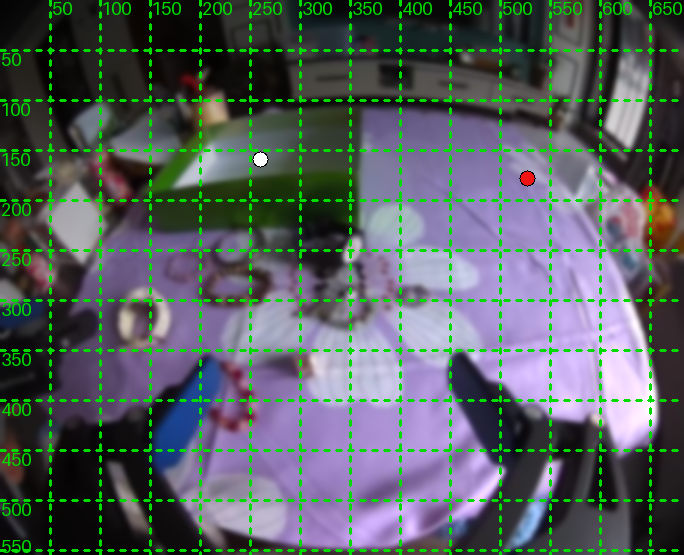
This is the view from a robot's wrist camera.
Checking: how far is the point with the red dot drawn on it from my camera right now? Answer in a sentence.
In camera coordinates, the point with the red dot drawn on it has a depth of 35.5 centimetres.
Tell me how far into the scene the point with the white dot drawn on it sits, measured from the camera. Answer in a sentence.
The point with the white dot drawn on it lies at roughly 40.7 centimetres from the camera.
